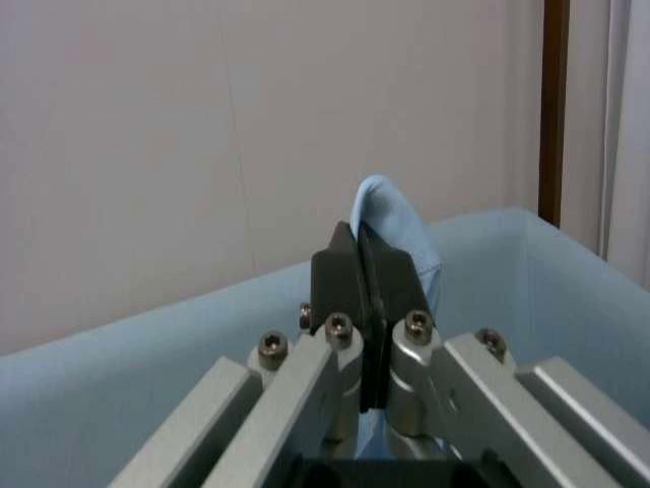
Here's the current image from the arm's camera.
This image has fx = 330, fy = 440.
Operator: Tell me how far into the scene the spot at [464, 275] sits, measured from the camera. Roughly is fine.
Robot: About 30 in.
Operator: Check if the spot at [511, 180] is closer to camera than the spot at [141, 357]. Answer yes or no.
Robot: No.
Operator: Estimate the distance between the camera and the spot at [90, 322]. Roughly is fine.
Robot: About 25 in.
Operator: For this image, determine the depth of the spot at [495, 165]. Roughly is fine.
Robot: About 36 in.
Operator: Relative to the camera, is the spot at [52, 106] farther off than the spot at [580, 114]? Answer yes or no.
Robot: No.
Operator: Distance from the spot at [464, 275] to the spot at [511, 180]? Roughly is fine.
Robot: About 14 in.
